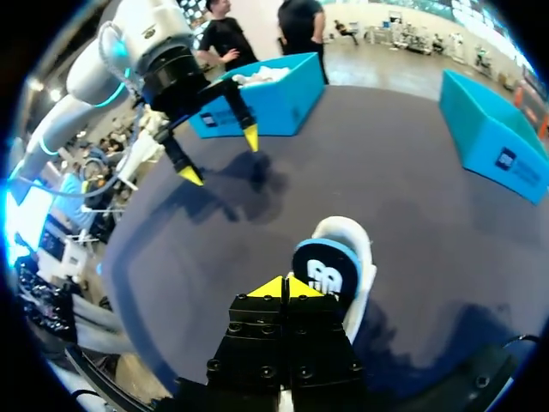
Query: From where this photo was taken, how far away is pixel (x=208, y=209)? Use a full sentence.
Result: From where the picture was taken, pixel (x=208, y=209) is about 352 millimetres away.
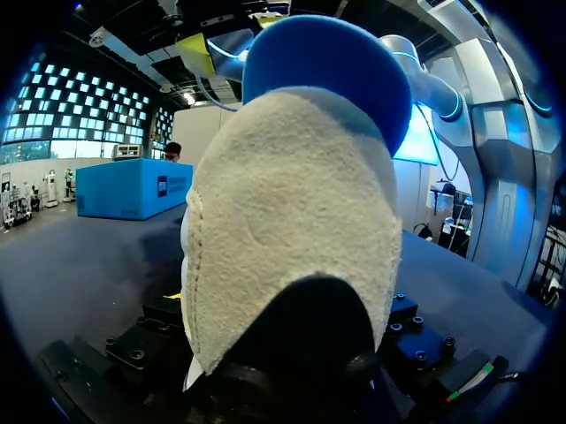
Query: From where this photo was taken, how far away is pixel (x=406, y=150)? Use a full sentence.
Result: From where the picture was taken, pixel (x=406, y=150) is about 1480 millimetres away.
